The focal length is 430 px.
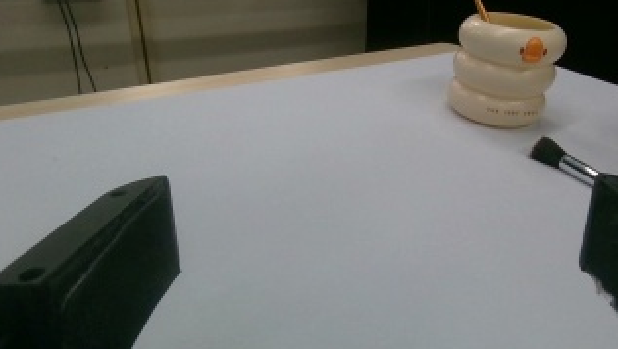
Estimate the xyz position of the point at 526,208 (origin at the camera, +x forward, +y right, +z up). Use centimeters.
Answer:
(30.7, 16.2, -2.6)

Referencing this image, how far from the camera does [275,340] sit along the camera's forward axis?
21.1 cm

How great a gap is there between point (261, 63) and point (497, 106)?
1428 mm

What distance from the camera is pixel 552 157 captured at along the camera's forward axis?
0.359 metres

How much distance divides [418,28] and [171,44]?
2.953ft

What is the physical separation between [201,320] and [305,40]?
1690 mm

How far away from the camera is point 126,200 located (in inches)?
3.13

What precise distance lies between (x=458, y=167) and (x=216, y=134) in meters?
0.215

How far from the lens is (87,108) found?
16.59 inches

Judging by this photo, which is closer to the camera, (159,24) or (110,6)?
(110,6)

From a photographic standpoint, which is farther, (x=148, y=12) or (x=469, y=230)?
(x=148, y=12)

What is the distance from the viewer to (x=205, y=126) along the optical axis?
401mm

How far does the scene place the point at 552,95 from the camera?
0.513m

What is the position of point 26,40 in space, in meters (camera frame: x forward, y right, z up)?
(1.264, -0.813, 0.389)

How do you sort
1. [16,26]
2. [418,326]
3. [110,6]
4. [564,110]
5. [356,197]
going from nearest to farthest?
1. [418,326]
2. [356,197]
3. [564,110]
4. [16,26]
5. [110,6]

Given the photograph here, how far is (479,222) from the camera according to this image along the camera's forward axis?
29.2 cm

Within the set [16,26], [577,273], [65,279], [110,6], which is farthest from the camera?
[110,6]

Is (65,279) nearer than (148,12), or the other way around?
(65,279)

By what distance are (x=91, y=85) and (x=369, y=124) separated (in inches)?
50.58

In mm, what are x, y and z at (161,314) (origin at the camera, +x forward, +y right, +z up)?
(222, -74, -71)

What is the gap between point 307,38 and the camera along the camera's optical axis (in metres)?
1.784

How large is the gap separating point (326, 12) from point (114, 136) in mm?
1566

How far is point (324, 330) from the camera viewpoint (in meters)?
0.215
